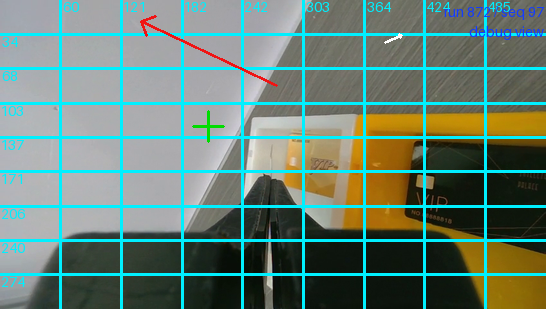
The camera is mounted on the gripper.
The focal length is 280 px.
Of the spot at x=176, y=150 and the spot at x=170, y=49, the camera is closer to the spot at x=170, y=49.
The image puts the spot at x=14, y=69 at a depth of 11.2 inches.
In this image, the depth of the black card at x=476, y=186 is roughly 6.5 inches.
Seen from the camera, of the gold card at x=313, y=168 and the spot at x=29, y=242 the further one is the spot at x=29, y=242.
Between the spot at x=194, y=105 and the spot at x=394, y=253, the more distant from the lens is the spot at x=194, y=105.
